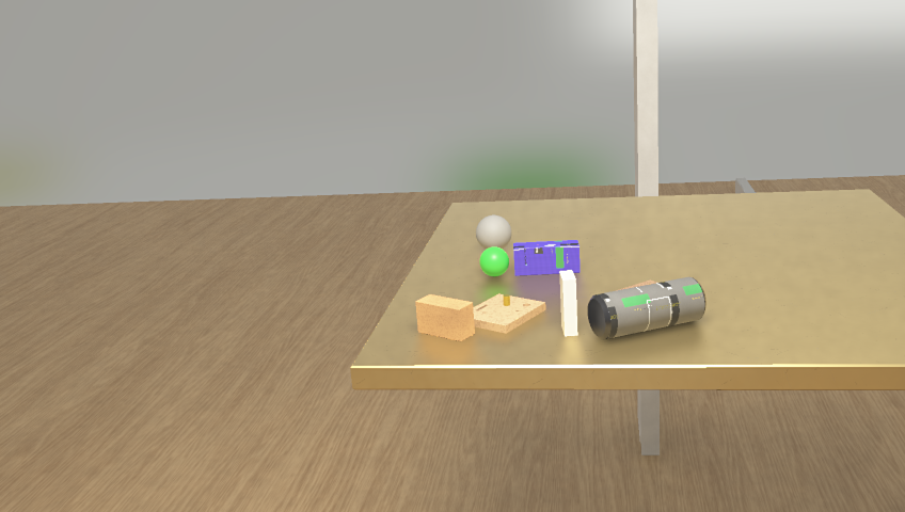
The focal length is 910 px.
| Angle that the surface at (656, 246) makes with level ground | 0 deg |
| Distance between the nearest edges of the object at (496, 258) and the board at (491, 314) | 88 millimetres |
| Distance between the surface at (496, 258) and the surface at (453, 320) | 228 millimetres |
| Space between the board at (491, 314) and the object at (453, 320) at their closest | 19 millimetres |
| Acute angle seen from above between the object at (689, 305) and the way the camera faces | 72 deg |
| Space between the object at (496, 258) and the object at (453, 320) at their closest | 179 millimetres |
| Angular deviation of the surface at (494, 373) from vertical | 0 deg |
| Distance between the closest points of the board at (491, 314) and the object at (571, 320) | 49 millimetres |
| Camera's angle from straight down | 73 deg |
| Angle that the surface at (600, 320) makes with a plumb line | 1 deg |
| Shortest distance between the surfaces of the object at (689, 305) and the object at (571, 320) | 13 millimetres |
